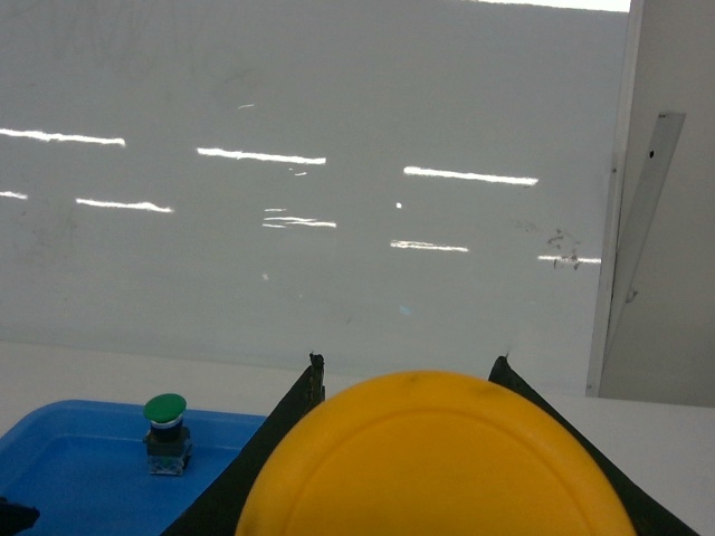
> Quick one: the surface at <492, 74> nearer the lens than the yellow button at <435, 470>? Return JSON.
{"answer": false}
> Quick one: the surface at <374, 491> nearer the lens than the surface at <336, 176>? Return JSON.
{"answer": true}
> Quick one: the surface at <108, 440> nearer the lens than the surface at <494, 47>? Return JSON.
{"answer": true}
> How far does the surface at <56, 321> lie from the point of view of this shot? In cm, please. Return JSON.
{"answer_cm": 65.2}
